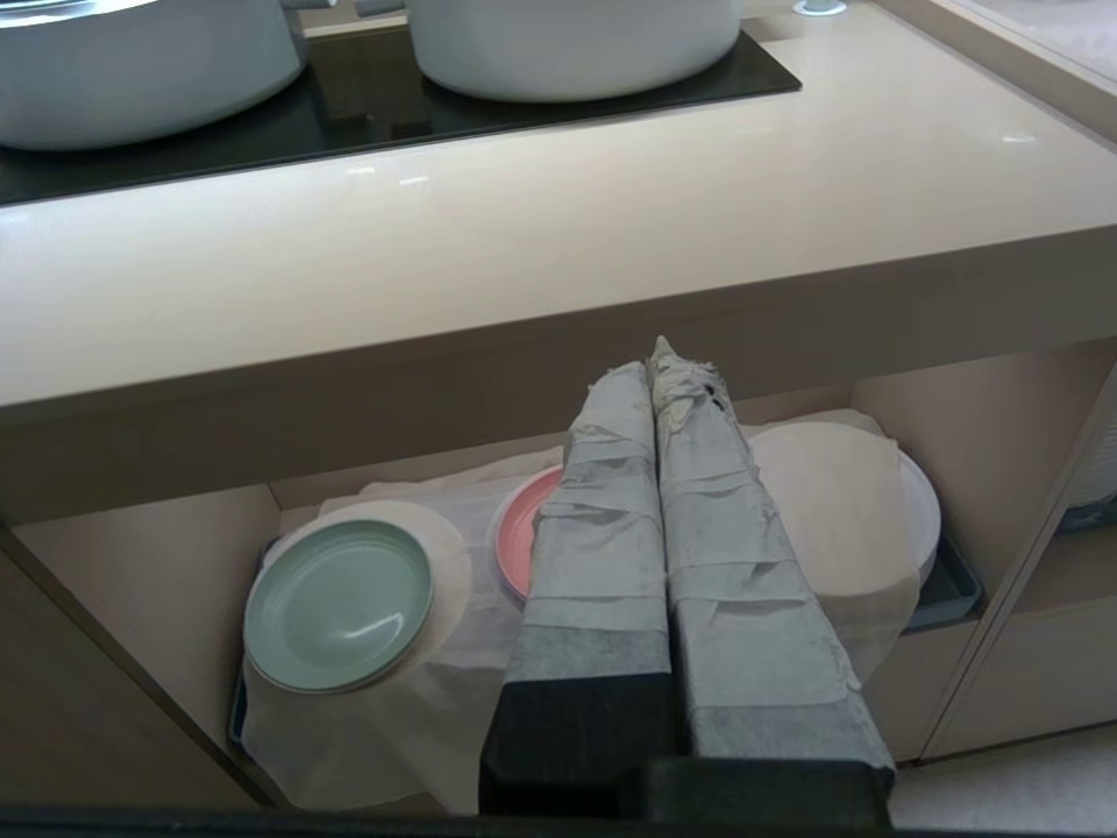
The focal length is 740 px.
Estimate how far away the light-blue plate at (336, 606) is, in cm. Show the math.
True size ≈ 19.0 cm
Edges: (247, 606), (429, 606)
Apparent size = 429 − 247 = 182 px
Depth = focal length × true size ÷ apparent size = 740 × 19.0 ÷ 182 = 77.3 cm
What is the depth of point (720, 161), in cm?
53.8
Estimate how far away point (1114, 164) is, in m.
0.494
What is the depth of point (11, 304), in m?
0.472
